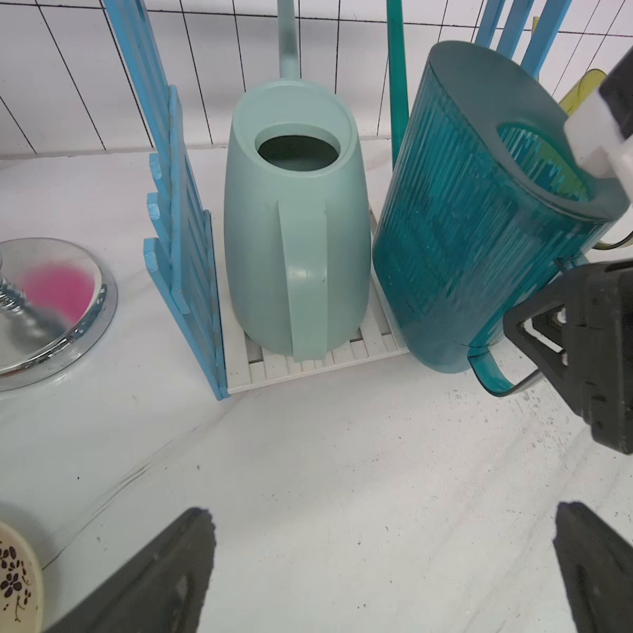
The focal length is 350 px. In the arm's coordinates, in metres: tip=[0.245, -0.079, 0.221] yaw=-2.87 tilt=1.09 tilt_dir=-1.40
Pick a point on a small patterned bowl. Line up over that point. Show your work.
Small patterned bowl: at (8, 610)
Going straight down, the gripper lands at: (318, 559)
Error right in the picture ≈ -0.192 m
Error up in the picture ≈ -0.024 m
Picture right, in the arm's axes = (cos(yaw), sin(yaw)) = (cos(-2.87), sin(-2.87)) = (-0.963, -0.268)
Picture up, in the arm's axes = (-sin(yaw), cos(yaw)) = (0.268, -0.963)
Move = error right × picture right + error up × picture up = -0.192 × (-0.963, -0.268) + (-0.024) × (0.268, -0.963) = (0.178, 0.075) m
New position = tip + move = (0.245, -0.079) + (0.178, 0.075) = (0.423, -0.004) m
Length of the move = √(0.178² + 0.075²) = 0.193 m
Lined up to begin with (within 0.02 m)? 0.193 ≥ 0.02, so no
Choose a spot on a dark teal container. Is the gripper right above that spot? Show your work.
Dark teal container: at (493, 209)
Going straight down, the gripper lands at: (318, 559)
Error right in the picture ≈ 0.075 m
Error up in the picture ≈ 0.146 m
Picture right, in the arm's axes = (cos(yaw), sin(yaw)) = (cos(-2.87), sin(-2.87)) = (-0.963, -0.268)
Picture up, in the arm's axes = (-sin(yaw), cos(yaw)) = (0.268, -0.963)
Move = error right × picture right + error up × picture up = 0.075 × (-0.963, -0.268) + 0.146 × (0.268, -0.963) = (-0.033, -0.161) m
New position = tip + move = (0.245, -0.079) + (-0.033, -0.161) = (0.212, -0.240) m
Length of the move = √((-0.033)² + (-0.161)²) = 0.164 m
Lined up (within 0.02 m)? 0.164 ≥ 0.02, so no
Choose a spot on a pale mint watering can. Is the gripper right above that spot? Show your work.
Pale mint watering can: at (296, 196)
Going straight down, the gripper lands at: (318, 559)
Error right in the picture ≈ -0.036 m
Error up in the picture ≈ 0.166 m
Picture right, in the arm's axes = (cos(yaw), sin(yaw)) = (cos(-2.87), sin(-2.87)) = (-0.963, -0.268)
Picture up, in the arm's axes = (-sin(yaw), cos(yaw)) = (0.268, -0.963)
Move = error right × picture right + error up × picture up = -0.036 × (-0.963, -0.268) + 0.166 × (0.268, -0.963) = (0.079, -0.150) m
New position = tip + move = (0.245, -0.079) + (0.079, -0.150) = (0.324, -0.229) m
Length of the move = √(0.079² + (-0.150)²) = 0.170 m
Lined up (within 0.02 m)? 0.170 ≥ 0.02, so no
